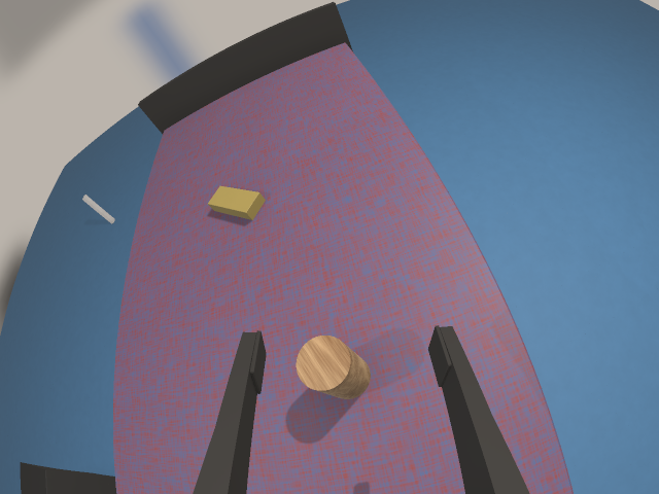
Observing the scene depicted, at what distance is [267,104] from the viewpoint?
618 millimetres

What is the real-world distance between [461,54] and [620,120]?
1245 millimetres

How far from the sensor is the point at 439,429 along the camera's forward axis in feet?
0.79

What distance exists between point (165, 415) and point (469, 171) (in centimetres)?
152.9

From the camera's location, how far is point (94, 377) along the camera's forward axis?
5.163ft

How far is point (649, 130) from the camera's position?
1159mm

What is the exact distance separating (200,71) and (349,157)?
495 mm

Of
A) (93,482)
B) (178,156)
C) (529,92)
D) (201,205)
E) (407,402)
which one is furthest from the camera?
(529,92)

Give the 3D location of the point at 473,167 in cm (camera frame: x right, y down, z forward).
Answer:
(69.8, -38.8, 145.0)

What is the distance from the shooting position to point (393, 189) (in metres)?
0.39

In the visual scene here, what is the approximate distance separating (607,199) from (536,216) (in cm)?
40.4

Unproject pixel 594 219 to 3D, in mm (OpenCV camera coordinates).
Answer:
(1156, -119, 1091)

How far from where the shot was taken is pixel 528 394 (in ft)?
0.74

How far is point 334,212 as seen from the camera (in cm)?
40.4

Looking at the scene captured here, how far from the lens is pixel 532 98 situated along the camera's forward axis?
1.56m

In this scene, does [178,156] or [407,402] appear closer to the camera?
[407,402]

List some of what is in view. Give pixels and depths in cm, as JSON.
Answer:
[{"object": "block", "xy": [237, 202], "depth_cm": 45.0}, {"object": "cylinder", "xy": [333, 367], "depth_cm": 23.3}]

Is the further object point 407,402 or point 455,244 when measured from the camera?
point 455,244
